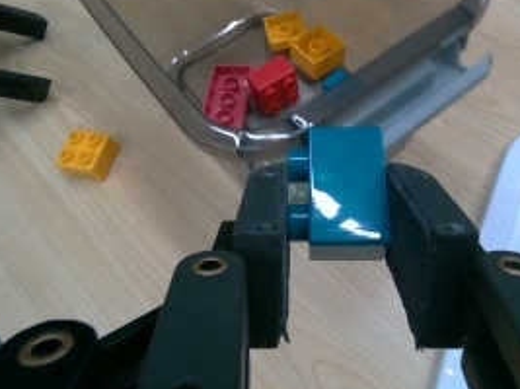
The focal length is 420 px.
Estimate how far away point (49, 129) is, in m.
0.349
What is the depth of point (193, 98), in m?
0.347
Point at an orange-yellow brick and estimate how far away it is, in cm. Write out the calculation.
Pixel: (90, 150)
Endpoints: (66, 143), (112, 166)
Size in the image = √((112 − 66)² + (166 − 143)²) = 51 px
Actual size ≈ 3.7 cm
Distance from the camera = focal length × actual size / size in the image = 420 × 3.7 / 51 = 30.5 cm
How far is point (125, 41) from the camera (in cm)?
19.9
